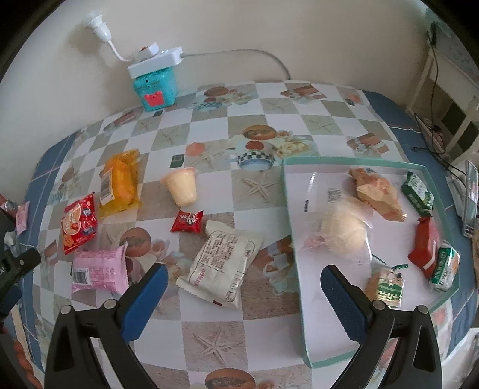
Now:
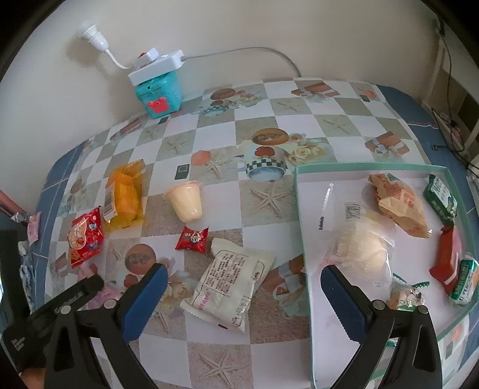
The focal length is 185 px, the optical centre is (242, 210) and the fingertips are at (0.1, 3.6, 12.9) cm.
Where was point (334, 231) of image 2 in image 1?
[318, 212]
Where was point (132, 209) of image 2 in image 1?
[129, 194]
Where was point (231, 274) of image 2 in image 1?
[225, 251]
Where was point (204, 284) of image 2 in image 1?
[200, 261]
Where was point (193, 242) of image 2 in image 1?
[189, 223]
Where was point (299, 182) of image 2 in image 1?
[286, 172]
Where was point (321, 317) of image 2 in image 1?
[307, 292]
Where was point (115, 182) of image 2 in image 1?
[112, 168]
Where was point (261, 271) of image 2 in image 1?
[252, 249]
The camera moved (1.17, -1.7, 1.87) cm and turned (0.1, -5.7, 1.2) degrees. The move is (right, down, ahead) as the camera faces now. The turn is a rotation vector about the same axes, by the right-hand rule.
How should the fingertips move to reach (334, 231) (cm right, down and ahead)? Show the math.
In image 1: (318, 212)
Lens distortion: too large to triangulate
Estimated depth ≈ 13.8 cm
Right of the camera ≈ 7.6 cm
Down from the camera ≈ 1.7 cm
Offset = (right, down, depth) - fingertips = (7.6, 1.7, 13.8) - (0.1, 3.6, 12.9) = (7.5, -1.9, 0.9) cm
If I closed now, would that point be between the fingertips? no
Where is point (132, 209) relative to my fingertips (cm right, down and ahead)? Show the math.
In image 1: (129, 194)
Lens distortion: too large to triangulate
Estimated depth ≈ 20.4 cm
Right of the camera ≈ -14.0 cm
Down from the camera ≈ -0.2 cm
Offset = (right, down, depth) - fingertips = (-14.0, -0.2, 20.4) - (0.1, 3.6, 12.9) = (-14.1, -3.8, 7.5) cm
If I closed now, would that point be between the fingertips? no
